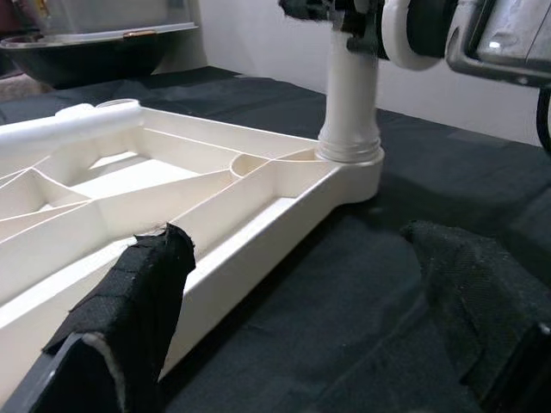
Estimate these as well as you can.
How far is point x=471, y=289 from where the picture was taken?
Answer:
0.073 meters
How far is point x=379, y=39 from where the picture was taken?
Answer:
0.219 meters
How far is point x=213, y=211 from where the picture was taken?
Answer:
0.241 meters
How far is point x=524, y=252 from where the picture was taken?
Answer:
0.233 meters
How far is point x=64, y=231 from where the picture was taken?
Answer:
0.230 meters
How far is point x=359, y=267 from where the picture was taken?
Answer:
0.228 meters
